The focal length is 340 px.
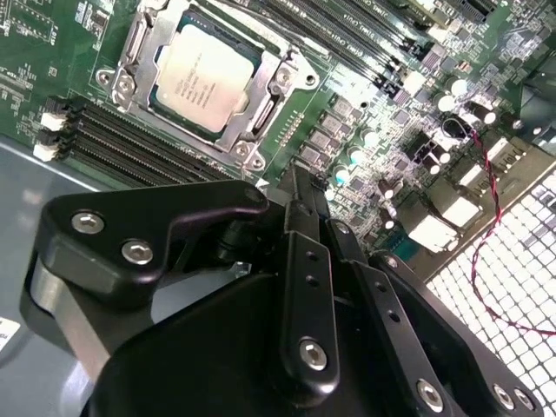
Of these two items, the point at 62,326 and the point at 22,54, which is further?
the point at 22,54

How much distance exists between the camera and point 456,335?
3.63 inches

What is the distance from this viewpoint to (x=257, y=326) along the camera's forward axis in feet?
0.241

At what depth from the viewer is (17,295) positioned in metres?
0.140

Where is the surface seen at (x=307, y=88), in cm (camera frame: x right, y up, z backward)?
(1.6, 6.2, -18.0)

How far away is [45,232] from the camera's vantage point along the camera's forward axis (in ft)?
0.216

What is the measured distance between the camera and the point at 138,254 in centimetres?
6.9

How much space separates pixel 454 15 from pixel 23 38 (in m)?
0.215

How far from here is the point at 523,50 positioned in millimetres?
170

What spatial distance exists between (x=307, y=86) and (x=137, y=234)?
13.5 cm

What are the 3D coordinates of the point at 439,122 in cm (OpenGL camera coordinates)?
(9.0, 4.7, -18.9)

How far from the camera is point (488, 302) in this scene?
160 millimetres

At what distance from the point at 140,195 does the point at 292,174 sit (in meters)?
0.078

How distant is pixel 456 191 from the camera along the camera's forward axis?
0.186m

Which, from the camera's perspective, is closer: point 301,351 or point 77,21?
point 301,351

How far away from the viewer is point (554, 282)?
139mm

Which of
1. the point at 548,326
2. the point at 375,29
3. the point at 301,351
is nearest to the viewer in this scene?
the point at 301,351

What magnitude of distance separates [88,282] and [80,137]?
15.7 cm

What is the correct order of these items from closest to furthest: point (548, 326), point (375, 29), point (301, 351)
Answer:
point (301, 351)
point (548, 326)
point (375, 29)

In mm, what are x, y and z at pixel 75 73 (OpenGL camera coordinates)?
(-108, 71, -182)

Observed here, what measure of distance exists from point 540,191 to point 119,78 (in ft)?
0.712

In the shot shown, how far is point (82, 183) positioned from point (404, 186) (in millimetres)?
197

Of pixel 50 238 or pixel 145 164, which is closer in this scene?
pixel 50 238
